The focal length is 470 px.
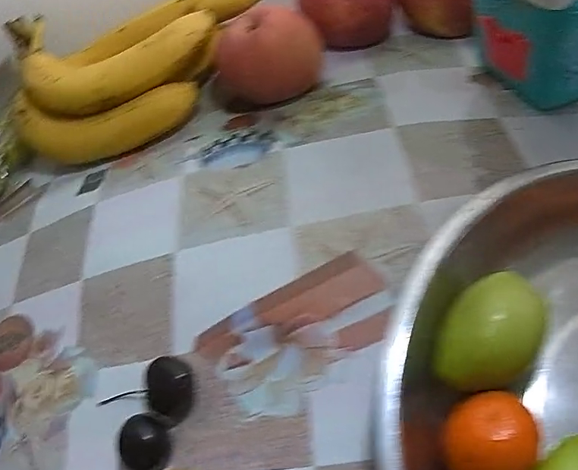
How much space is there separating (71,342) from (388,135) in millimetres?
221

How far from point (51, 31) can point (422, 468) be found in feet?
1.543

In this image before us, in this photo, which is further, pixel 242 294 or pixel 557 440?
pixel 242 294

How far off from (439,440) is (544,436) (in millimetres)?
47

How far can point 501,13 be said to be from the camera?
23.7 cm

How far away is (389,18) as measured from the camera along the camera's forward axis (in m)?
0.324

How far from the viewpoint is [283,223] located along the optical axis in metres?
0.249

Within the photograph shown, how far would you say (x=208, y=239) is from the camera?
0.841 feet

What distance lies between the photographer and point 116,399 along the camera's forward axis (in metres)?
0.215

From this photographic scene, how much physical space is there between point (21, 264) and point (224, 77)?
7.61 inches

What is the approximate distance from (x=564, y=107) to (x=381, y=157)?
0.132 meters

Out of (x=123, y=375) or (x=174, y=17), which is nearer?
(x=123, y=375)

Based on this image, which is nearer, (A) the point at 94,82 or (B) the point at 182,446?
(B) the point at 182,446

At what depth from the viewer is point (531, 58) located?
0.238m

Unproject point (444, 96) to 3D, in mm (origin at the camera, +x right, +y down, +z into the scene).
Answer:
(99, -95, 284)

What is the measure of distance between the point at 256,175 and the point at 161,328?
106 millimetres

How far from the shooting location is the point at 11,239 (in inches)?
12.71

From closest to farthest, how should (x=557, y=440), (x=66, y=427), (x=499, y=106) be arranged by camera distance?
(x=557, y=440), (x=66, y=427), (x=499, y=106)

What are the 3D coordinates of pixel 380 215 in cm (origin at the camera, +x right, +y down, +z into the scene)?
(4.6, -1.1, 23.6)

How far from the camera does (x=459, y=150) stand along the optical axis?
251 millimetres

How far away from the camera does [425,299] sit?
17.2 cm

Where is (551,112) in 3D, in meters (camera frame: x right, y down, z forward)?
(0.163, -0.088, 0.258)

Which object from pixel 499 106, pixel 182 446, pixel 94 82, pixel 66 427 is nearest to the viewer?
pixel 182 446
